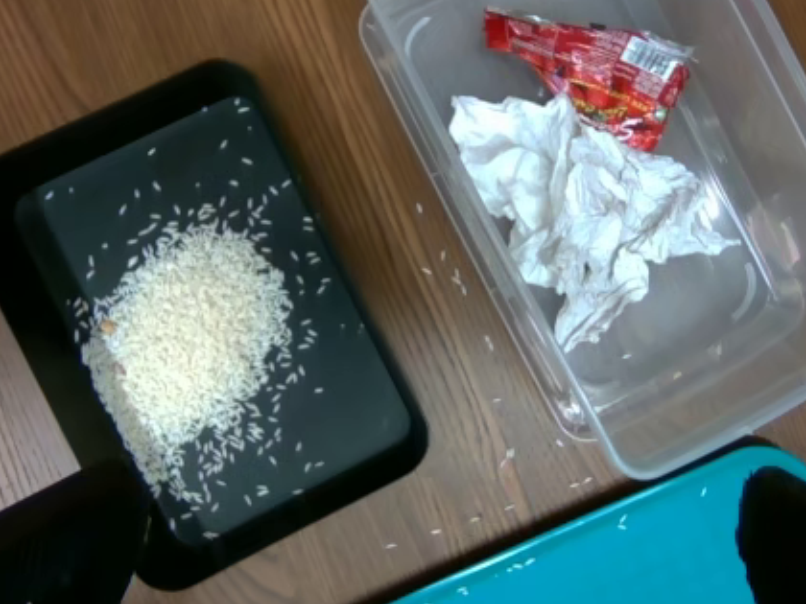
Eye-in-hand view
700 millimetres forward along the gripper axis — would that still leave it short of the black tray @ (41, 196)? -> No
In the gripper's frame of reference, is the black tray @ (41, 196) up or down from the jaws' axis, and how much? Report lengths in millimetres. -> Move 56 millimetres down.
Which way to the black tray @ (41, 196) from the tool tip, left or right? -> Going by the photo, left.
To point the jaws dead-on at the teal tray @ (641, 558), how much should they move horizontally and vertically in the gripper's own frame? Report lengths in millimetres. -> It's 131 millimetres right and 283 millimetres down in the gripper's frame.
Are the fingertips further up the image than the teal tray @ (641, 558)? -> Yes.
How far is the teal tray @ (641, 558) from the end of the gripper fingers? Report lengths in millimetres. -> 381 millimetres.
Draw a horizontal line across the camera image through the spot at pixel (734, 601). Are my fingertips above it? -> Yes.
